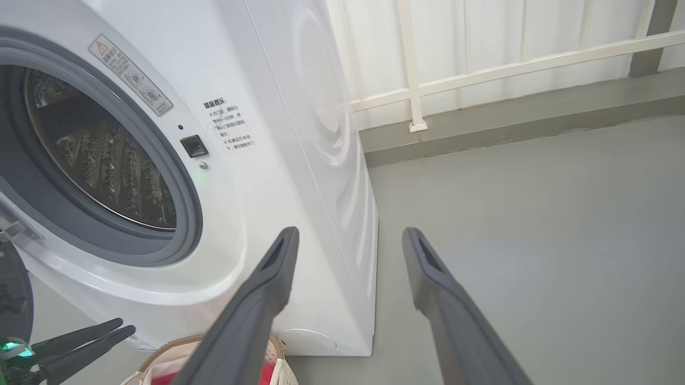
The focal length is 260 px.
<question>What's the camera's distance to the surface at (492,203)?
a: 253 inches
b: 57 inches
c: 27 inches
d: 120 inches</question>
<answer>c</answer>
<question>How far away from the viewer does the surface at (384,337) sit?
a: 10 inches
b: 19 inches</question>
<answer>b</answer>
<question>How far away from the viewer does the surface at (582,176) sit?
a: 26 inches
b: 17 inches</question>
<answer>a</answer>
